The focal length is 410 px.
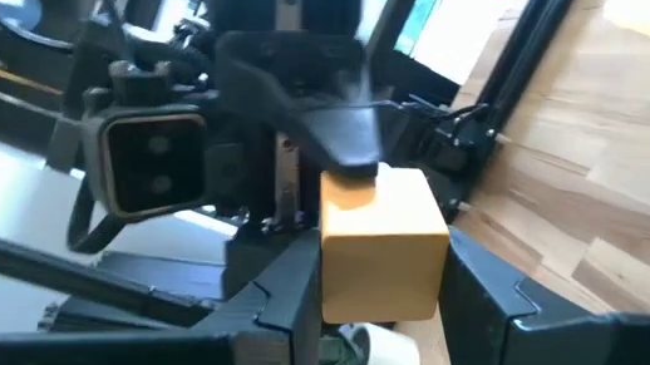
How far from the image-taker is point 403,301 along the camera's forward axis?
0.100m

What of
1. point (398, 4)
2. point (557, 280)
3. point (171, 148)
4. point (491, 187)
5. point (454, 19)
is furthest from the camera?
point (454, 19)

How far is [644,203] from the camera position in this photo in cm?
33.6

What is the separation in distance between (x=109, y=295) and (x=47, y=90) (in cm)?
328.5

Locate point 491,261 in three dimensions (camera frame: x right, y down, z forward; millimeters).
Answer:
(34, 16, 83)

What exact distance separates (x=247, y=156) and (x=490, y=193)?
1.481 ft

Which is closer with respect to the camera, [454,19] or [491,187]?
[491,187]

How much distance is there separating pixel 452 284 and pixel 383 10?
0.880 metres

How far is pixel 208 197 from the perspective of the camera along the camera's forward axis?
0.170m

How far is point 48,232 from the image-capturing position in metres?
2.782

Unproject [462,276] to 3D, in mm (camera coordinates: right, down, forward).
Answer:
(28, 19, 81)

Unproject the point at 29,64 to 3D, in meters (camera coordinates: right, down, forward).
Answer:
(-2.230, -0.891, 3.104)

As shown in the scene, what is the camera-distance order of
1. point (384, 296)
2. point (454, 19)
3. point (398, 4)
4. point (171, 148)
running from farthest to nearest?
point (454, 19), point (398, 4), point (171, 148), point (384, 296)

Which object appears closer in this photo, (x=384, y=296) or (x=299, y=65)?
(x=384, y=296)

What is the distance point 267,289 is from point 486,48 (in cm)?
72.8

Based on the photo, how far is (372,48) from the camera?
2.889 feet

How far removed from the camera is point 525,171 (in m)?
0.492

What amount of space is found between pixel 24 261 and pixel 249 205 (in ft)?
1.670

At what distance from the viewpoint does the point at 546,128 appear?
484 millimetres

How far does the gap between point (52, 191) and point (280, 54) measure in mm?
3480

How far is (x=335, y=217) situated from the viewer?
0.098m

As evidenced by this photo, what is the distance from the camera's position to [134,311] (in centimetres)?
56.4

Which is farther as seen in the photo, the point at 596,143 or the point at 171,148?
the point at 596,143
